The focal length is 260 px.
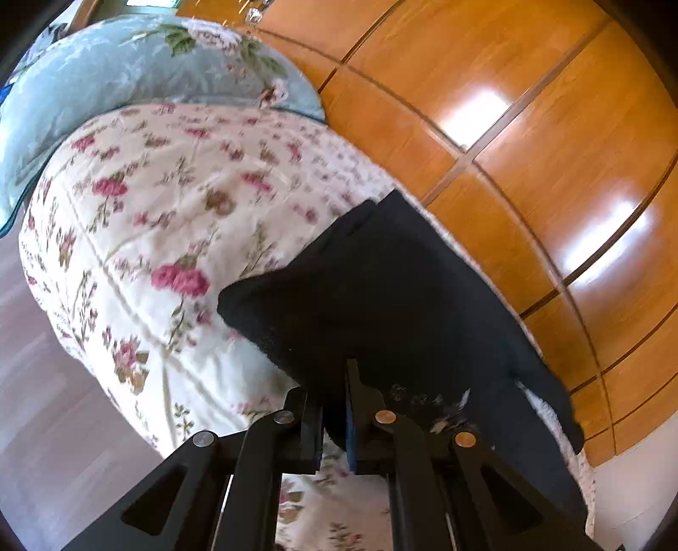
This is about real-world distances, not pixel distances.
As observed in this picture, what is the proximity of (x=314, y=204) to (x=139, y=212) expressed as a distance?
0.154 metres

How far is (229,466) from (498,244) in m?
0.642

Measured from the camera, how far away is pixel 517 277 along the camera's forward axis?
525 millimetres

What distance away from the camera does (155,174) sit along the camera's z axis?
0.143 m

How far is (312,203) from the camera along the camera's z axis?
0.759 feet

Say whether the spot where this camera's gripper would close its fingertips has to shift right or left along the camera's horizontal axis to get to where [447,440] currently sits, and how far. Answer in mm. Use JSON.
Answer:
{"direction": "right", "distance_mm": 36}

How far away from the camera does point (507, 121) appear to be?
1.242ft

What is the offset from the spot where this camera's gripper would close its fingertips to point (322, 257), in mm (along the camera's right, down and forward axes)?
(-8, -60, 53)

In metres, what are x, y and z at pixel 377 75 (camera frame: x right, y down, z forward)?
(0.104, -0.518, 0.450)

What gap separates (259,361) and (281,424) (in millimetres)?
51

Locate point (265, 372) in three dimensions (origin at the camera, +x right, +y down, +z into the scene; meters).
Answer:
(-0.033, 0.038, 0.118)

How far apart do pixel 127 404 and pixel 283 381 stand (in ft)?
0.274

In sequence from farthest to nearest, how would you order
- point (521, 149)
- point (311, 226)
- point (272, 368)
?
point (521, 149)
point (311, 226)
point (272, 368)

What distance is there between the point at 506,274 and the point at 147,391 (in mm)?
681

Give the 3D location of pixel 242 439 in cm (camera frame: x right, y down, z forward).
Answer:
(-2.9, 4.7, 7.0)

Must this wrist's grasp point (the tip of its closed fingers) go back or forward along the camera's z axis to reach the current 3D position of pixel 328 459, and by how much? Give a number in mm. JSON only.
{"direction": "back", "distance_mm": 21}

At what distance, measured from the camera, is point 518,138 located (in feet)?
1.266

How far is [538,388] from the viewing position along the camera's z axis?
0.317 meters

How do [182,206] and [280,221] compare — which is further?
[280,221]

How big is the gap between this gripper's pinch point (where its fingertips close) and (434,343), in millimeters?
123

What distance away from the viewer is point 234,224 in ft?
0.510

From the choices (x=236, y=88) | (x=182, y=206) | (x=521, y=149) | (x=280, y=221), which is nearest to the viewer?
(x=182, y=206)

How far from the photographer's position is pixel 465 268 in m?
0.356

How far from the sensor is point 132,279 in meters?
0.105

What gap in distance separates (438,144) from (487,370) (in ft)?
1.590

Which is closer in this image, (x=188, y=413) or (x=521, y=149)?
(x=188, y=413)

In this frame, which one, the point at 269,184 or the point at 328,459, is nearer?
the point at 328,459
